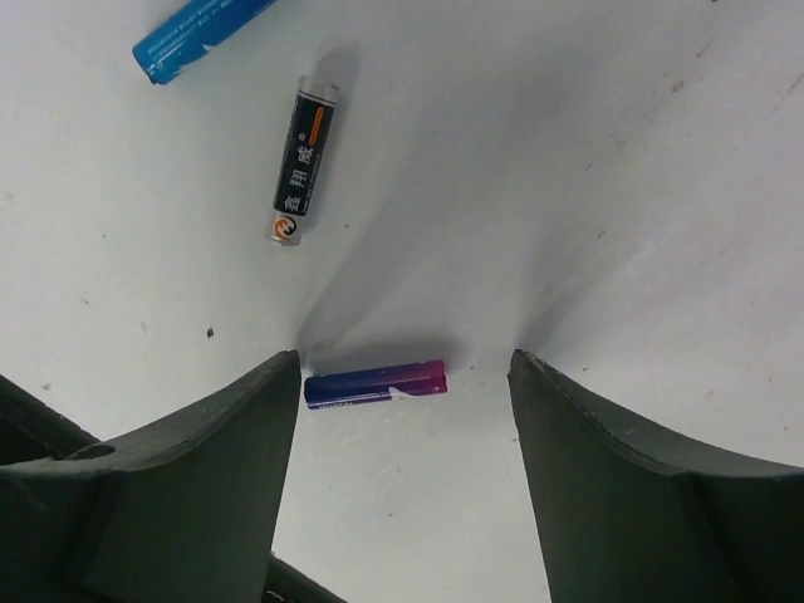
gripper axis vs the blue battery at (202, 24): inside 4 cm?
no
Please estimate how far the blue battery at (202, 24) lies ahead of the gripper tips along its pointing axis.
about 4.0 cm
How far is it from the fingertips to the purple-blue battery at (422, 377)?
about 0.8 cm
